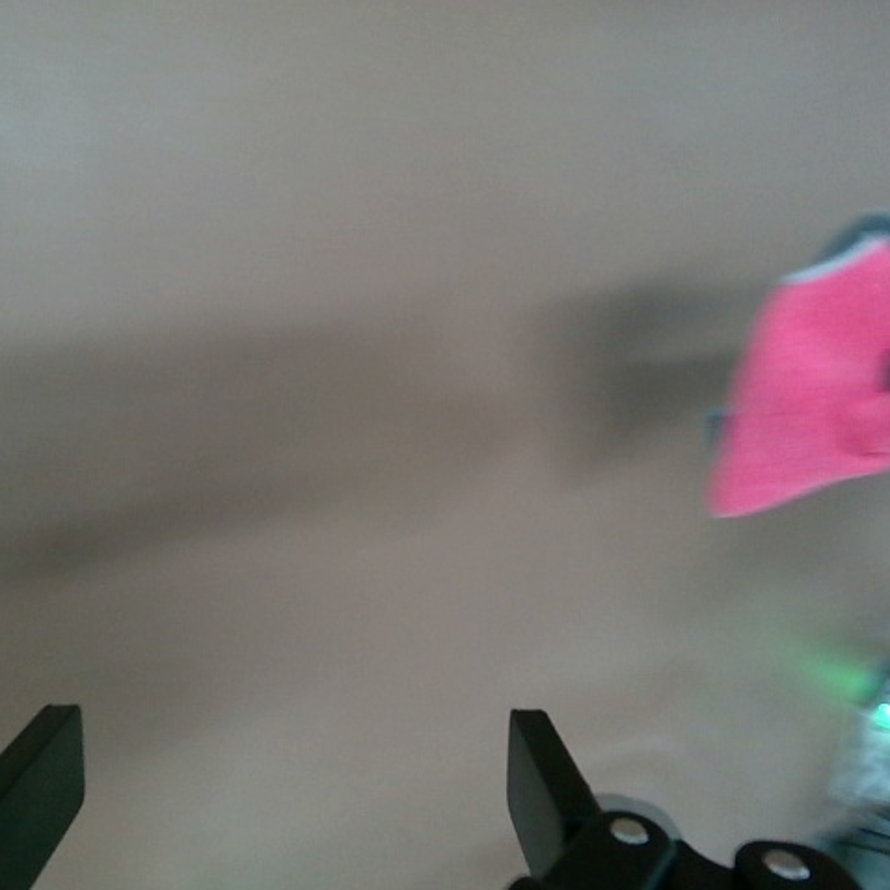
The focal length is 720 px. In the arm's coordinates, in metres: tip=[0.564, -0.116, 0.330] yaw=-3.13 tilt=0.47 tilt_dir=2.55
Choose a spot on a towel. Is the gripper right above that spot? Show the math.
Towel: at (835, 395)
Spot straight below the gripper: (121, 387)
Gap right in the picture ~ 0.307 m
Gap up in the picture ~ 0.017 m
Picture right, in the arm's axes = (cos(yaw), sin(yaw)) = (cos(-3.13), sin(-3.13)) = (-1.000, -0.012)
Picture up, in the arm's axes = (-sin(yaw), cos(yaw)) = (0.012, -1.000)
Move = gap right * picture right + gap up * picture up = 0.307 * (-1.000, -0.012) + 0.017 * (0.012, -1.000) = (-0.307, -0.021) m
Target = tip + move = (0.564, -0.116) + (-0.307, -0.021) = (0.257, -0.137) m
Distance to move = sqrt((-0.307)**2 + (-0.021)**2) = 0.308 m
Lined up (within 0.02 m)? 0.308 >= 0.02, so no
